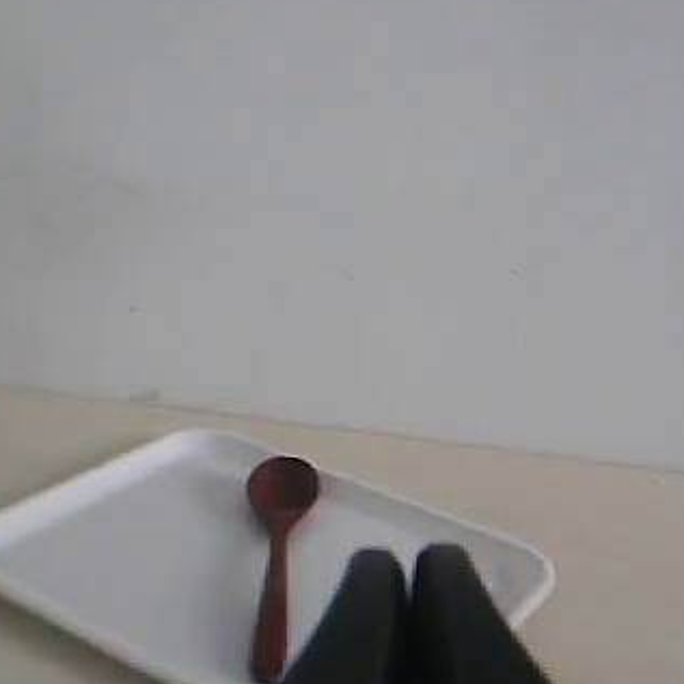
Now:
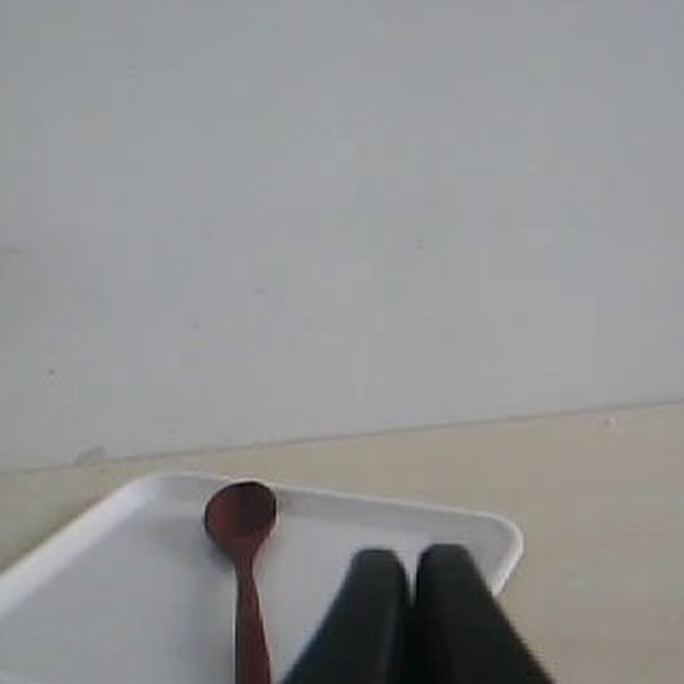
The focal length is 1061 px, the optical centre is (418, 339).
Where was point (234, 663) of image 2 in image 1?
[253, 631]
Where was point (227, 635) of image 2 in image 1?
[250, 603]
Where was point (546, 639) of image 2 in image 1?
[563, 681]
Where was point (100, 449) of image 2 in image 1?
[156, 394]
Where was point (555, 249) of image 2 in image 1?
[644, 298]
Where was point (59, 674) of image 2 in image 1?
[82, 601]
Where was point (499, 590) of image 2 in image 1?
[523, 618]
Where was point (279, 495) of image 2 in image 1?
[322, 478]
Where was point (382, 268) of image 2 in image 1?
[470, 280]
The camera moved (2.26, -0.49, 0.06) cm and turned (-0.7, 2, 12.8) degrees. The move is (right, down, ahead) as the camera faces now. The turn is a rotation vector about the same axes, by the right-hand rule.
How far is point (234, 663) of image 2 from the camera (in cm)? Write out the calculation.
In image 1: (253, 631)
Lens distortion: small
Corrected for the turn = (253, 631) rotated by (0.7, -2, -12.8) degrees = (283, 652)
Disparity in x = 283 - 234 = 49 px
Pixels from centre = 283 - 418 = -135 px
Depth = (focal length · move right - pixels from centre · move ahead) / disparity = (1061 · 2.26 - (-135) · 0.06) / 49 = (2397.86 - (-8.1)) / 49 = 2405.96 / 49 = 49.1 cm
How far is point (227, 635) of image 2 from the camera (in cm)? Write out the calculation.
In image 1: (250, 603)
Lens distortion: small
Corrected for the turn = (250, 603) rotated by (0.7, -2, -12.8) degrees = (274, 625)
Disparity in x = 274 - 227 = 47 px
Pixels from centre = 274 - 418 = -144 px
Depth = (focal length · move right - pixels from centre · move ahead) / disparity = (1061 · 2.26 - (-144) · 0.06) / 47 = (2397.86 - (-8.64)) / 47 = 2406.5 / 47 = 51.2 cm
